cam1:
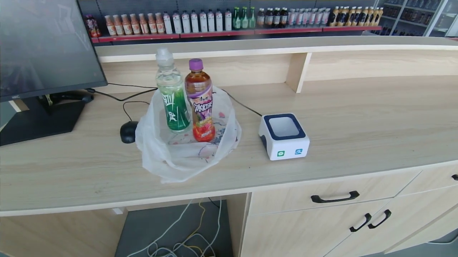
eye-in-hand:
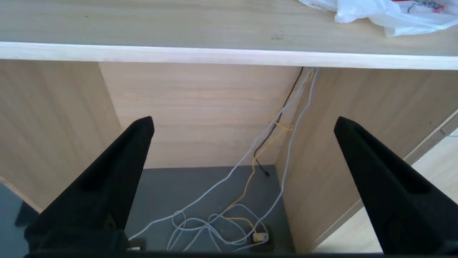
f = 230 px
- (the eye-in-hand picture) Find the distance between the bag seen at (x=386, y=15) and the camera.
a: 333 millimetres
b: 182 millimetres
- a
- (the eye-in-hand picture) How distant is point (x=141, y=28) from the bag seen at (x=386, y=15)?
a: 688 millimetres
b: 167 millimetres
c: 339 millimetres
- c
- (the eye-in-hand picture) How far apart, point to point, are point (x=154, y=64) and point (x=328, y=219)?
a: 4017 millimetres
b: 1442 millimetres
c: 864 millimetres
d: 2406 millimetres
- c
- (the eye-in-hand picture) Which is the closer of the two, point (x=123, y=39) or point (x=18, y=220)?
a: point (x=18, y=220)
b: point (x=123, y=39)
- b
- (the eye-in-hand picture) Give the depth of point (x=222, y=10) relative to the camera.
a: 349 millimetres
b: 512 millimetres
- a
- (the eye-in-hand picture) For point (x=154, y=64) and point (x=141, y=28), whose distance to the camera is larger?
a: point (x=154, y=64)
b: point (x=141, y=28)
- a
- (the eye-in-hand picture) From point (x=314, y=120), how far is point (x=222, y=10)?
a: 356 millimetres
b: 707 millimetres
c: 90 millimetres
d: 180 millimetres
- b
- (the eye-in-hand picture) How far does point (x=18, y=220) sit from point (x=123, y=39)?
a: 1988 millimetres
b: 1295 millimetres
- b
